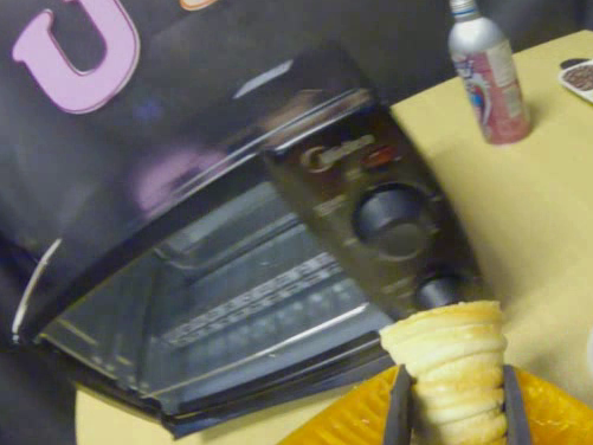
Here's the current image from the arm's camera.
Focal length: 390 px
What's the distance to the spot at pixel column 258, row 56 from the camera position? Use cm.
60.0 cm.

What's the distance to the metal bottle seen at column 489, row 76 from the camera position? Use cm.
34.1 cm.

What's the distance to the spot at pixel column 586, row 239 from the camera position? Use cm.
23.8 cm.

